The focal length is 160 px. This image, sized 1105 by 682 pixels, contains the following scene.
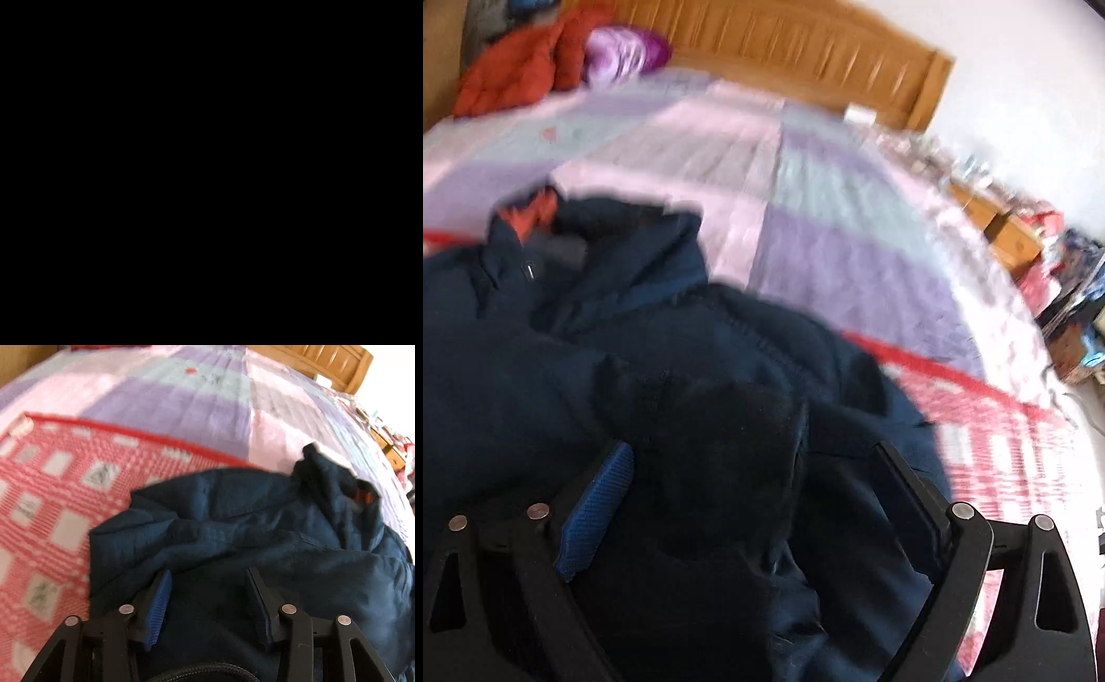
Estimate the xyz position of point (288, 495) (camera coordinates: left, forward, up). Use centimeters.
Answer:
(-8.9, 16.3, 2.3)

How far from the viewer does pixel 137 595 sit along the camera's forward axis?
82 mm

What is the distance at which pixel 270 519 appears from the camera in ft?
0.473

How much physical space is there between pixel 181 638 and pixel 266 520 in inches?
4.60

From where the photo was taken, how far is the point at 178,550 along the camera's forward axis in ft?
0.376

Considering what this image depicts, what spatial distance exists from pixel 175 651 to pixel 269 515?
5.25 inches

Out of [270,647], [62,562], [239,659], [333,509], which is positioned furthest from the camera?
[333,509]

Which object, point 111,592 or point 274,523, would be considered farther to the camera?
point 274,523

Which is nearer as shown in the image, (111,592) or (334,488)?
(111,592)

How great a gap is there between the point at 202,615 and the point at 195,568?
1.39 inches

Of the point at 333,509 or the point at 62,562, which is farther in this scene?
the point at 333,509

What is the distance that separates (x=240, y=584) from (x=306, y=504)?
4.39 inches

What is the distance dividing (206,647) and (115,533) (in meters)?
0.103

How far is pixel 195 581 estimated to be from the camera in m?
0.112

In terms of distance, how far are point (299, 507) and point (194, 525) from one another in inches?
4.29

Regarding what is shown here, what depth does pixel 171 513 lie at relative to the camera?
0.443 feet

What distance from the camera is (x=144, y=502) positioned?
0.142m

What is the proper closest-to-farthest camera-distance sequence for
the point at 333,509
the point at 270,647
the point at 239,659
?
the point at 270,647, the point at 239,659, the point at 333,509

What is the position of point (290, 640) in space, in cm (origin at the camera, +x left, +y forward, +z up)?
(-3.4, 4.7, -5.0)

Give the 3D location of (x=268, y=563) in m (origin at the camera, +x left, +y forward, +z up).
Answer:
(-0.050, 0.122, -0.037)

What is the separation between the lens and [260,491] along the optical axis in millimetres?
157

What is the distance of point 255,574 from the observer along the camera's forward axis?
9.9 centimetres

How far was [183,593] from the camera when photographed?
107 millimetres
